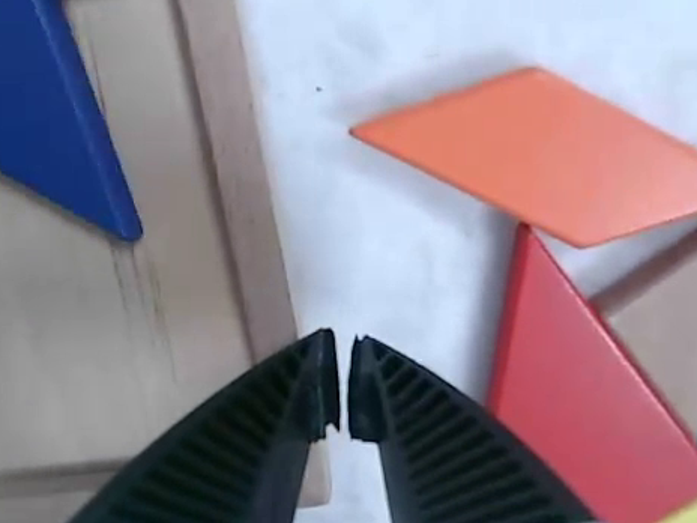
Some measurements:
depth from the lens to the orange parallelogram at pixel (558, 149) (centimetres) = 12
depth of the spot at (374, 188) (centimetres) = 14
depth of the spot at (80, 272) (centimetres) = 14
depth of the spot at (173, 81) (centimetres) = 13
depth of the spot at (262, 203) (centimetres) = 13
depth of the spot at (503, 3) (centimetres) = 12
